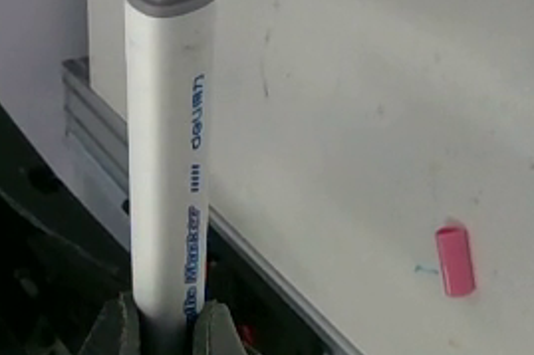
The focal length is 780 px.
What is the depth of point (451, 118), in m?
0.34
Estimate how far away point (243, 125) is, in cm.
49.6
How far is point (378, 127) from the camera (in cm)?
38.3
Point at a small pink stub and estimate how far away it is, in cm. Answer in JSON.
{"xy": [449, 240], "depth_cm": 34.9}
